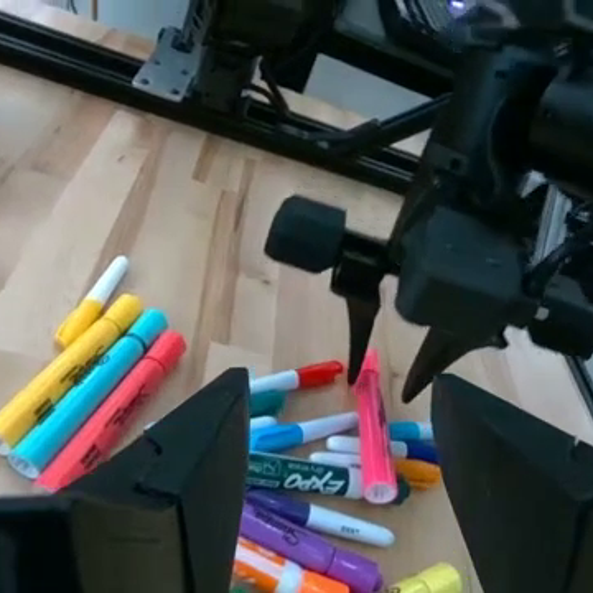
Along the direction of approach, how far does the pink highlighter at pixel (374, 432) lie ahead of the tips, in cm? 16.9 centimeters.
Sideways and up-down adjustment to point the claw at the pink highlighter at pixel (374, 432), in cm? Right by 3.3 centimeters, then down by 12.2 centimeters.
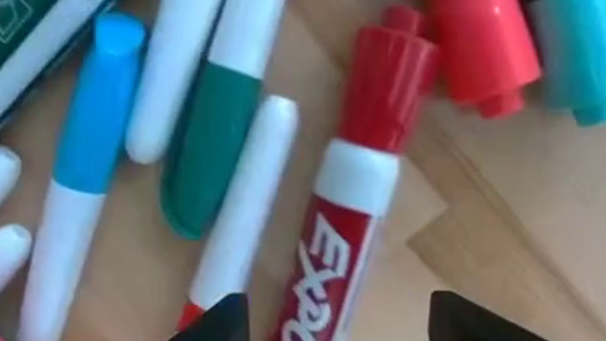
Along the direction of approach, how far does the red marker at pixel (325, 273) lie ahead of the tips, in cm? 0.8 centimeters.
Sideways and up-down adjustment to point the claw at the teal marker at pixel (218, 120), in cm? Left by 2.8 centimeters, then up by 3.8 centimeters.
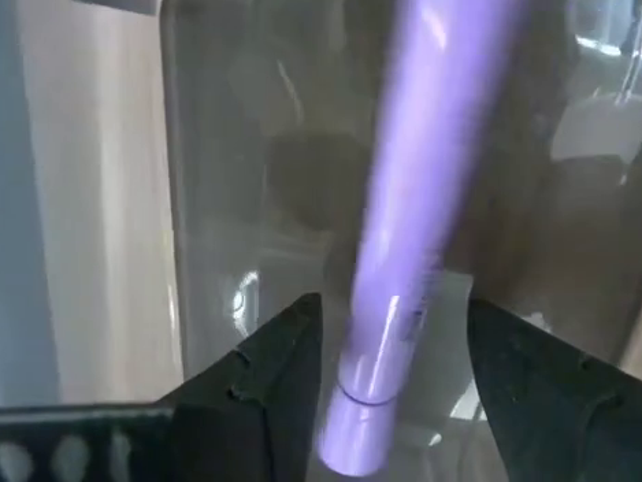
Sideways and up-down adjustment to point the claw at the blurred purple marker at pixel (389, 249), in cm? Left by 0.4 centimeters, then up by 2.2 centimeters.
